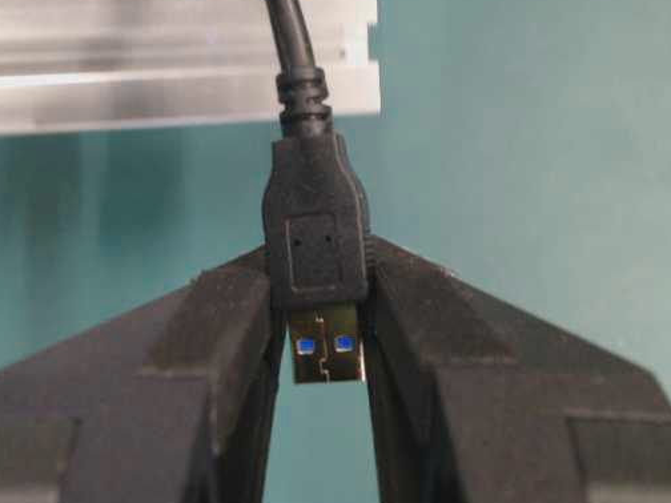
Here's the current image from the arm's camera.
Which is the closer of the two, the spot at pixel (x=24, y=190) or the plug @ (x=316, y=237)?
The plug @ (x=316, y=237) is the nearer one.
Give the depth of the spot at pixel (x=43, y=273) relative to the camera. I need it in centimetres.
The spot at pixel (x=43, y=273) sits about 19.9 cm away.
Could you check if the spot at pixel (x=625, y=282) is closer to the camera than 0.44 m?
yes
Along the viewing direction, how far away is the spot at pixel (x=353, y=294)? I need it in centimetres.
Depth: 11.4 cm.
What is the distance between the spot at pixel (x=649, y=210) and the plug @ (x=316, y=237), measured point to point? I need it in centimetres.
About 14.4 cm apart.
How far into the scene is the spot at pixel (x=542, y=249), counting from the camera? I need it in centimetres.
Estimated at 22.6 cm.
